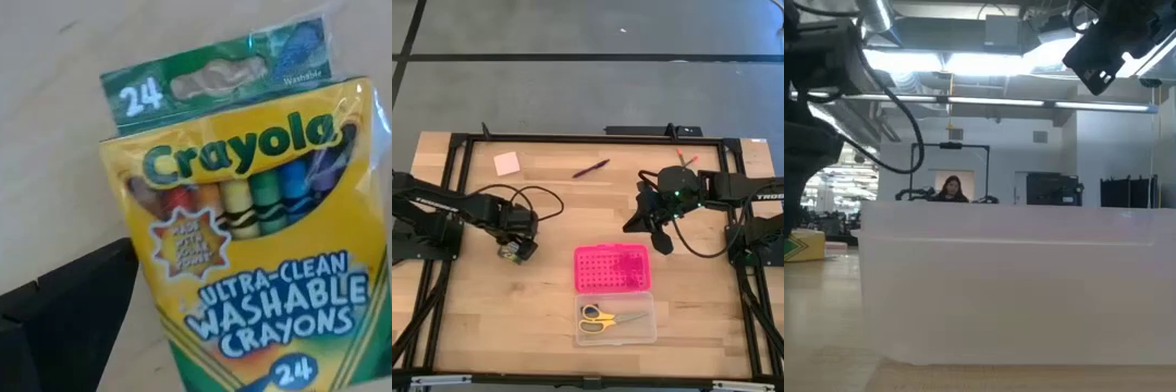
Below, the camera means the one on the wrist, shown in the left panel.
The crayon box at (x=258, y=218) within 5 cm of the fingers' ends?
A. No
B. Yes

B. Yes

